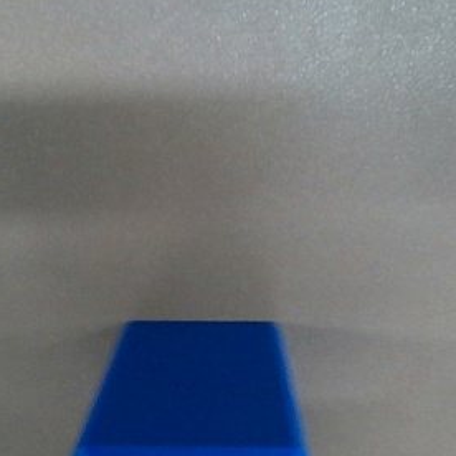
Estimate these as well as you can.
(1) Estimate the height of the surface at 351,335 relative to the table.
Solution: 0.0 inches.
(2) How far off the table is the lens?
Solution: 6.8 inches.
